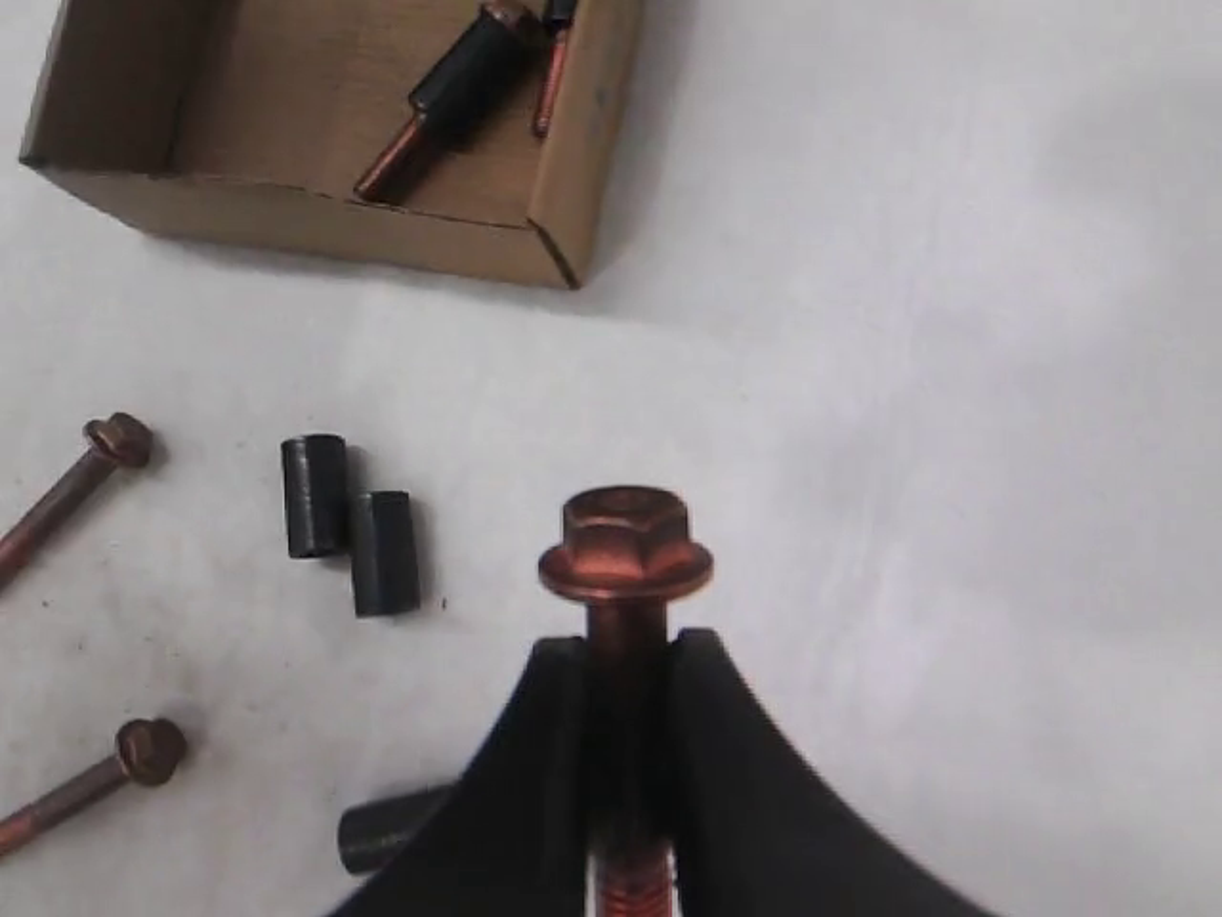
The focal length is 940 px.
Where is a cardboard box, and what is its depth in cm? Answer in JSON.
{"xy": [226, 123], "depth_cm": 30.0}
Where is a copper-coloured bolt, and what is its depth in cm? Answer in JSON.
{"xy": [631, 558], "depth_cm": 10.2}
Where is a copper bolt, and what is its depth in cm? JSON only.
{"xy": [149, 749], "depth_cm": 25.8}
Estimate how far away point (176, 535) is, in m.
0.282
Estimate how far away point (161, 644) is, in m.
0.277
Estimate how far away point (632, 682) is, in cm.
10.1
